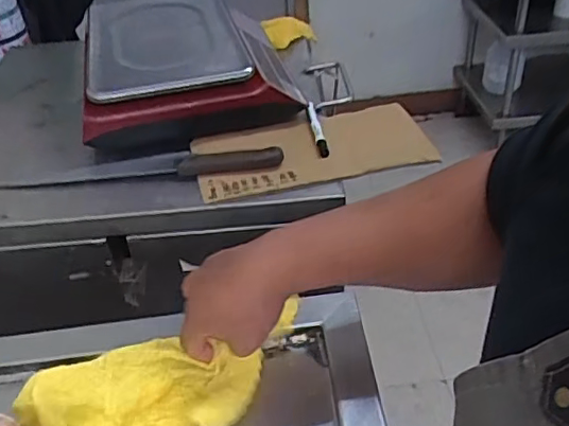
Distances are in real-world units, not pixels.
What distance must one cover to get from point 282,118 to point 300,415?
18.91 inches

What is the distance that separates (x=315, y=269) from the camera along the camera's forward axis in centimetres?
49.7

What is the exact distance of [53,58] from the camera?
3.868 feet

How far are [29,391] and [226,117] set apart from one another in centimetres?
45.6

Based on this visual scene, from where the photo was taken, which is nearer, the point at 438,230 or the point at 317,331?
the point at 438,230

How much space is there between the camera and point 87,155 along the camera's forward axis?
857mm

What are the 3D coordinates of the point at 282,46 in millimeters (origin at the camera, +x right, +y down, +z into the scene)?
(-3, -334, 1186)

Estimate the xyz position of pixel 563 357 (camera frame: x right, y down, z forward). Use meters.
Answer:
(0.115, 0.060, 0.245)

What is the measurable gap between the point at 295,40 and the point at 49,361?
837mm

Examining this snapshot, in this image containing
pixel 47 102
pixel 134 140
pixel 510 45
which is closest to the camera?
pixel 134 140

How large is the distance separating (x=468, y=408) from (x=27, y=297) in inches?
26.84

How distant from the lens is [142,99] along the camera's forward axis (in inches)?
31.87

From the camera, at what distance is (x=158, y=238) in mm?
786

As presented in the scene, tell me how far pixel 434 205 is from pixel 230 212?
343 mm

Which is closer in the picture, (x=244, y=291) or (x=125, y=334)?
(x=244, y=291)

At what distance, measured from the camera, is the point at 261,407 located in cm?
57.0

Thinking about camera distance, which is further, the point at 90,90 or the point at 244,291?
the point at 90,90

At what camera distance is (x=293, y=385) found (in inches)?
23.09

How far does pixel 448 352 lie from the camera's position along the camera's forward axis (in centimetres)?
163.8

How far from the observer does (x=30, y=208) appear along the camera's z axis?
760 mm

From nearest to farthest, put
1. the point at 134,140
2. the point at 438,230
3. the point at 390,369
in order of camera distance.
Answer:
the point at 438,230, the point at 134,140, the point at 390,369

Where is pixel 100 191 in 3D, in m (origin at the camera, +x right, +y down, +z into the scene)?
(-0.246, -0.029, 0.791)

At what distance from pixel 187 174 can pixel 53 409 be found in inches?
13.93
